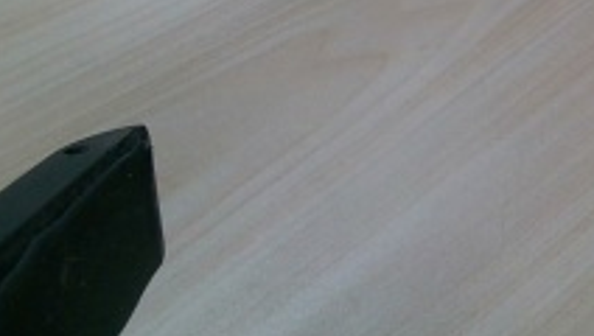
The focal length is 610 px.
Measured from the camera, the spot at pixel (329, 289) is 0.18m away.
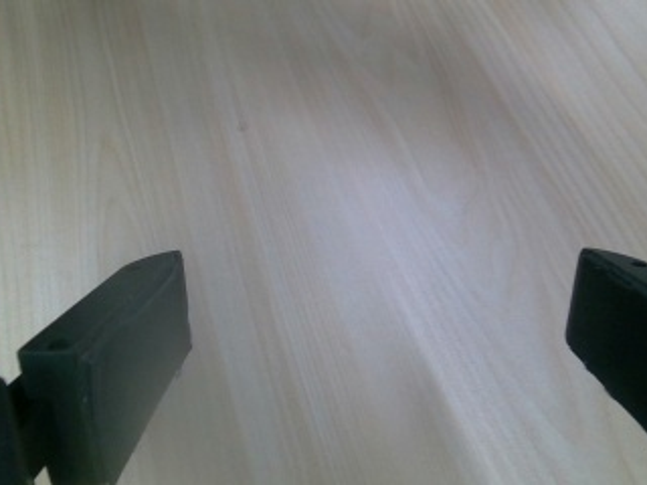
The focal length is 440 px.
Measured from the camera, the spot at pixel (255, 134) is 0.25m away.
